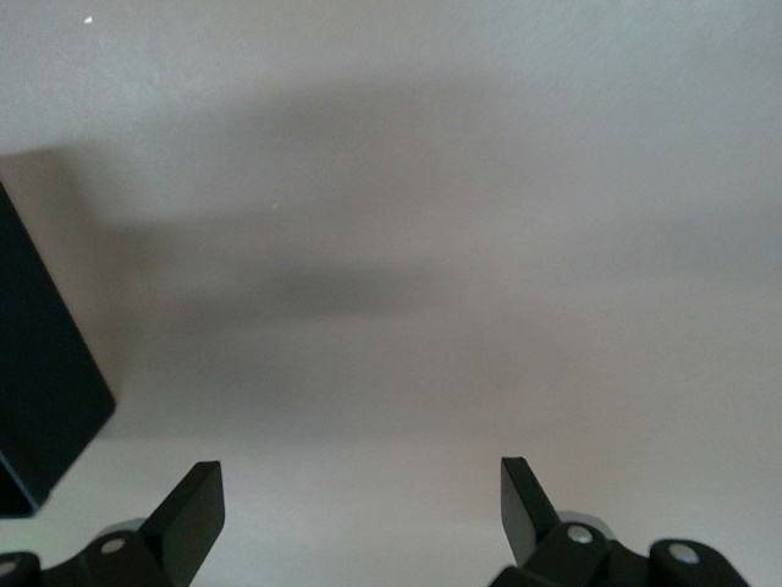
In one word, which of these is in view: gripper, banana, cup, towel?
Gripper
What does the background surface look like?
A plain, pale grey surface
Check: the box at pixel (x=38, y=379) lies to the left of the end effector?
Yes
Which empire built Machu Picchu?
Machu Picchu was built by the Inca Empire.
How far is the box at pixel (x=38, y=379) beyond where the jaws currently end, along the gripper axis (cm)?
17.4 cm
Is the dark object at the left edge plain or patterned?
Plain, with no clear pattern
